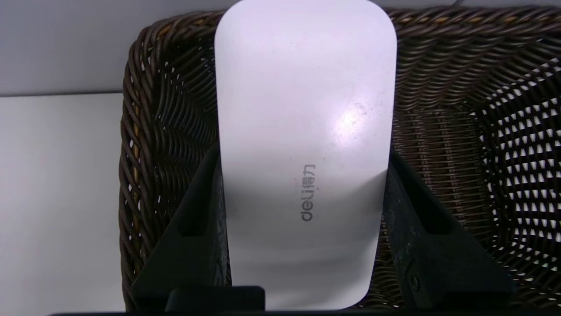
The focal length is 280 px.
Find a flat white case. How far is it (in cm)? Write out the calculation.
Position in the image: (302, 145)
Opposite edges: (220, 155), (388, 155)
Size in the image = 388 - 220 = 168 px
Actual size ≈ 6.7 cm
Distance from the camera = focal length · actual size / size in the image = 280 · 6.7 / 168 = 11.2 cm
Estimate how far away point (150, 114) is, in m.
0.144
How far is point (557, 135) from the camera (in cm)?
19.7
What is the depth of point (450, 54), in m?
0.184
